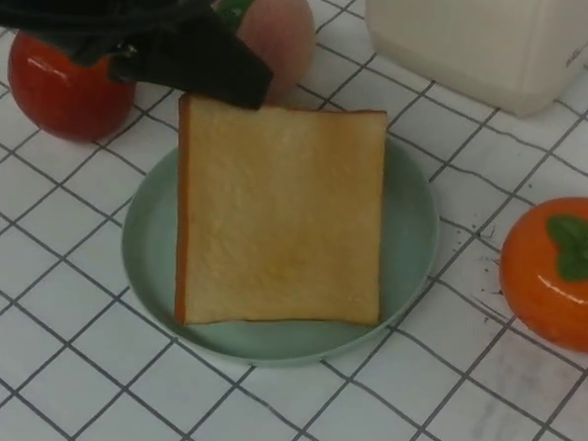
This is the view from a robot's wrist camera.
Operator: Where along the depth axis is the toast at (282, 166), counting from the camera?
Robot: 48.1 centimeters
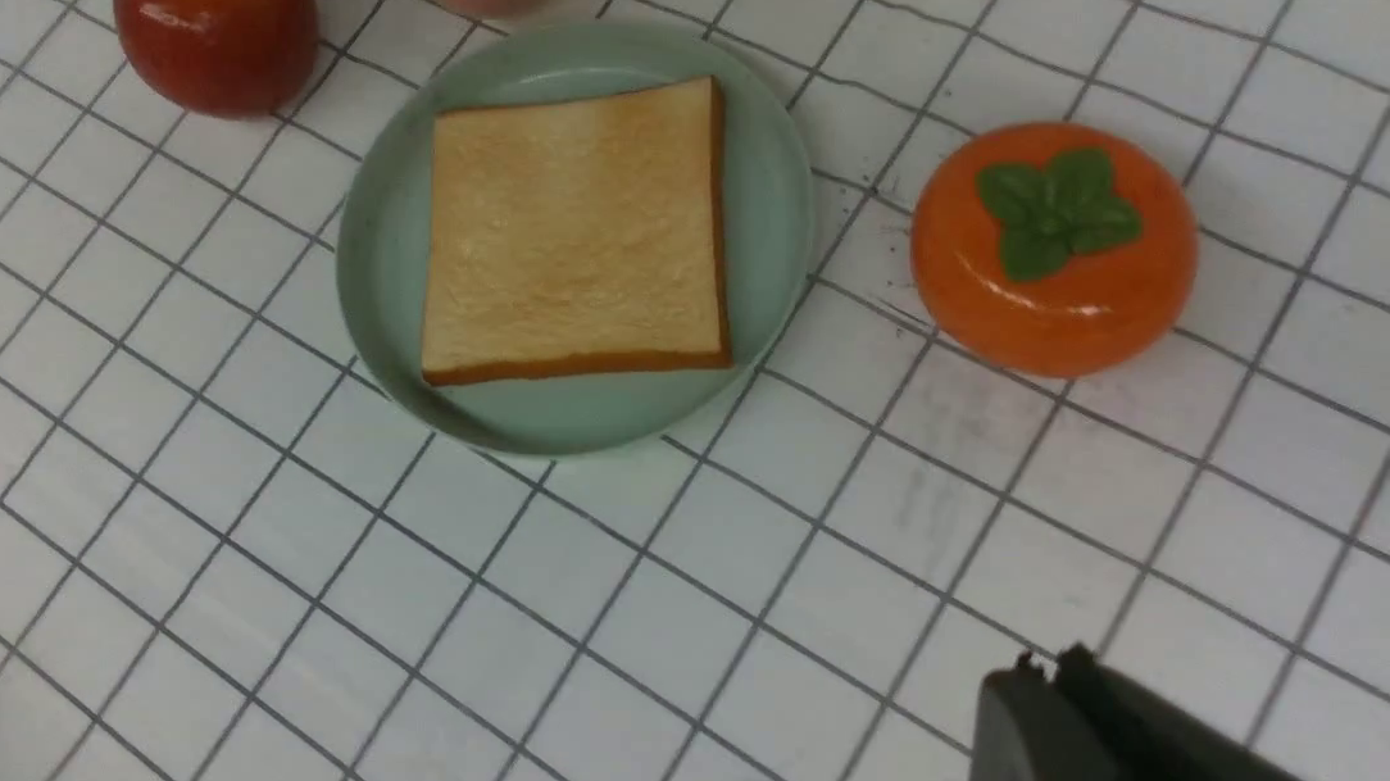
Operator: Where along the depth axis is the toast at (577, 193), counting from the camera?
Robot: 44.4 centimeters
